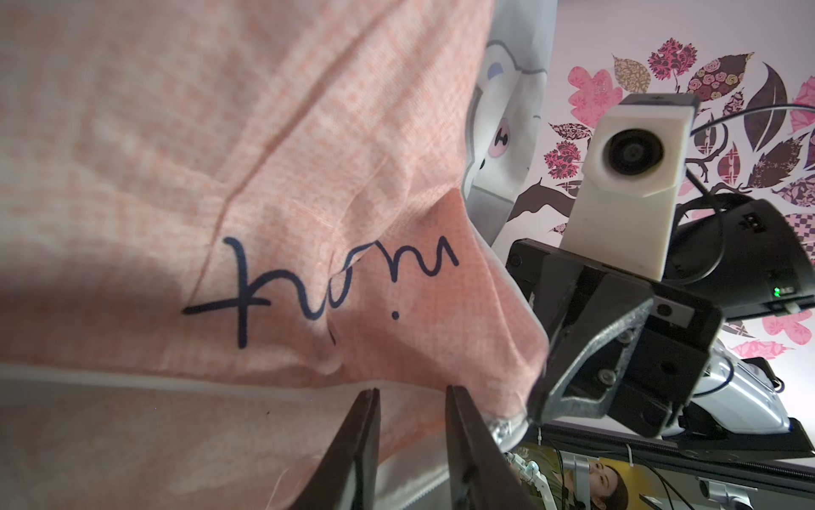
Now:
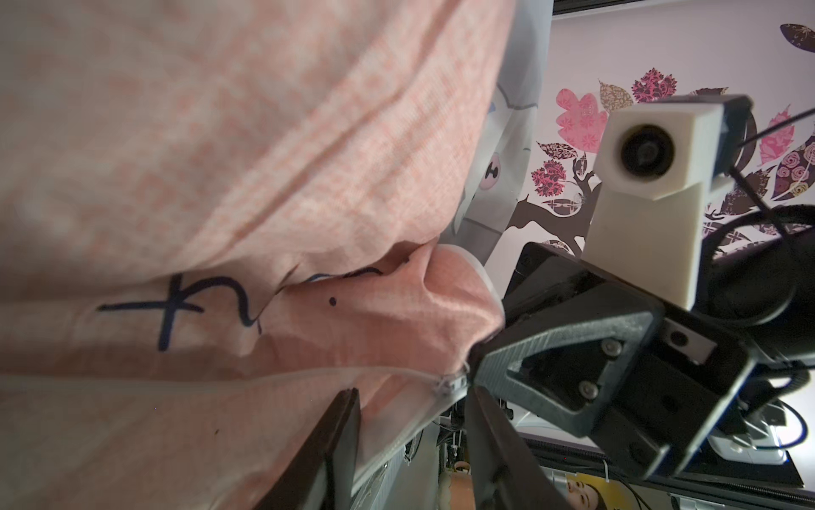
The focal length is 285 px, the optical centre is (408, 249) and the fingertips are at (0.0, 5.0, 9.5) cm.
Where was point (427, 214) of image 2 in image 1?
[432, 156]
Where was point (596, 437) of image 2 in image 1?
[613, 412]
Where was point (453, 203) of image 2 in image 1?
[457, 149]
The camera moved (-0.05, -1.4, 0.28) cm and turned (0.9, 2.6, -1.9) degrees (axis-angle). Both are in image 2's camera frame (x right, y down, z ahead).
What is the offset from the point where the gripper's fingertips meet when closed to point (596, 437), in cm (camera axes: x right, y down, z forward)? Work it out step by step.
Same point in image 1: (613, 412)
Lens distortion: small, but non-square pixels can throw off triangulation
Estimated depth ~ 13.0 cm
Right of the camera ~ 8.6 cm
Down from the camera ~ 8.0 cm
Offset = (right, down, depth) - fingertips = (8.6, 8.0, 13.0) - (0.0, 5.0, 9.5) = (8.6, 3.0, 3.5) cm
Between the fingers? no
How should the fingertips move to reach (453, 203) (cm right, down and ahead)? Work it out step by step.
Same point in image 1: (457, 149)
Lens distortion: small, but non-square pixels can throw off triangulation
Estimated depth ~ 11.0 cm
Right of the camera ~ 1.8 cm
Down from the camera ~ -1.6 cm
Offset = (right, down, depth) - fingertips = (1.8, -1.6, 11.0) - (0.0, 5.0, 9.5) = (1.8, -6.6, 1.5) cm
Between the fingers? no
